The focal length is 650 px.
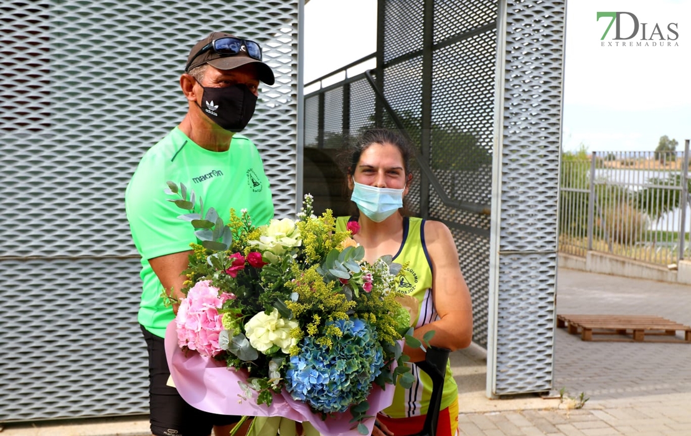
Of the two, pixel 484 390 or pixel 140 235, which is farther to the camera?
pixel 484 390

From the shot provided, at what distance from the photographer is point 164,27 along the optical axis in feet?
14.2

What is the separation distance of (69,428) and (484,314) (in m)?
3.88

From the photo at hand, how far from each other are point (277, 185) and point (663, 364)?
15.2 feet

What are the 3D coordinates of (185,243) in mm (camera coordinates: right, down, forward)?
(-492, 79, 2002)

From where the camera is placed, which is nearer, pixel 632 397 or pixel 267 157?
pixel 267 157

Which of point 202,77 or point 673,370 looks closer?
point 202,77

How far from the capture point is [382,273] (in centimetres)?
170

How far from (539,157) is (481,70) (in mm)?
1293

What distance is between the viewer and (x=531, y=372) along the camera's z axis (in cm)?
525

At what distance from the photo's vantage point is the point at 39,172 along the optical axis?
14.0 feet

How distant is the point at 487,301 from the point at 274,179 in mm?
2859

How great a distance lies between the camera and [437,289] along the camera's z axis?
7.40 feet

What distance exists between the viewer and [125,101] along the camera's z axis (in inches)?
171

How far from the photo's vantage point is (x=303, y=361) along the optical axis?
5.08ft

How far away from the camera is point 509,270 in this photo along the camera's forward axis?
5117 millimetres

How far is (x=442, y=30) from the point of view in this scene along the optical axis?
6789 mm

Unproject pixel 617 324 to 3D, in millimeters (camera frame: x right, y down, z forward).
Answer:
(3312, 1291, 7930)

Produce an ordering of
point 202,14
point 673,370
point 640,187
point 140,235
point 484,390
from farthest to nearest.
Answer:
point 640,187, point 673,370, point 484,390, point 202,14, point 140,235

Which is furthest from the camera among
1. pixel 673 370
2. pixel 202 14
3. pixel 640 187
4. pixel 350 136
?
pixel 640 187

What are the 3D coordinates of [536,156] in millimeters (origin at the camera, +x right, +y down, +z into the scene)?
(1501, -486, 5113)

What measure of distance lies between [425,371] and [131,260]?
2794 millimetres

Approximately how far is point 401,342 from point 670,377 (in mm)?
5395
